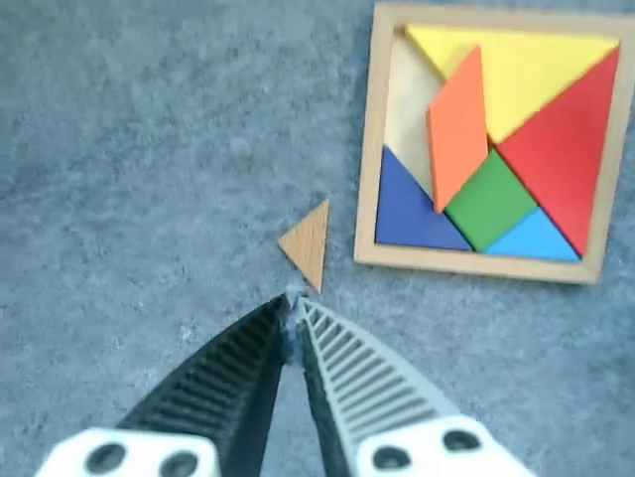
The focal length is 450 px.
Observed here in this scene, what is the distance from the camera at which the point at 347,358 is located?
103 mm

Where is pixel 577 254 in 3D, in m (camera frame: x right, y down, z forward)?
(0.127, 0.008, 0.218)

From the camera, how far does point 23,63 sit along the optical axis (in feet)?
0.759

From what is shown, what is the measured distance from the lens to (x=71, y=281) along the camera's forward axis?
0.248m

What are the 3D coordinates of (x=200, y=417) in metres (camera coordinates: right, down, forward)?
(-0.022, 0.034, 0.085)

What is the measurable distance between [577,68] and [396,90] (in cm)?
8.2

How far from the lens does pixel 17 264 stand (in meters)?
0.249

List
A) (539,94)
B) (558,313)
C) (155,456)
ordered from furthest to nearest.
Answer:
(558,313), (539,94), (155,456)

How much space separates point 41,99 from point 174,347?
0.148 meters

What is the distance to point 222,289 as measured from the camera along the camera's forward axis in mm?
243

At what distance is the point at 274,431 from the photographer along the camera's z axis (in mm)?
251

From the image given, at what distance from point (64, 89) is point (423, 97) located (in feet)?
0.598

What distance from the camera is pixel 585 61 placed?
205 millimetres

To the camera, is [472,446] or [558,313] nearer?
[472,446]

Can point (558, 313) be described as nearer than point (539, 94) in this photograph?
No

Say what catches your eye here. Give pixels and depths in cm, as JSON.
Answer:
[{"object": "square wooden tray", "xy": [368, 148], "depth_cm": 21.9}, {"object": "small tan triangle", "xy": [309, 245], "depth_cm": 23.2}, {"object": "orange parallelogram", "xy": [456, 129], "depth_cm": 20.6}]

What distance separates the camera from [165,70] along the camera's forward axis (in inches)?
8.95

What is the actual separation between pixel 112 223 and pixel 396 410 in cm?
20.4
